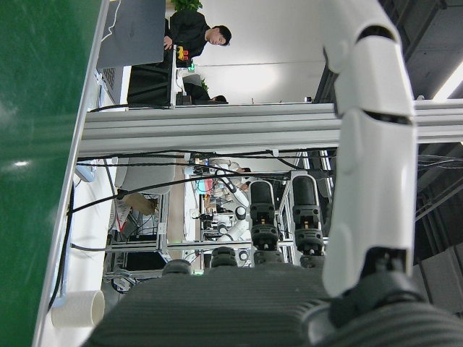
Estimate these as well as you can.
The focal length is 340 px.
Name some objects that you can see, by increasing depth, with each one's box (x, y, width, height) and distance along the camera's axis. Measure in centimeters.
aluminum profile beam: [80, 99, 383, 57], 47.9 cm
white paper roll: [51, 291, 54, 36], 77.2 cm
gray laptop: [97, 0, 69, 103], 113.0 cm

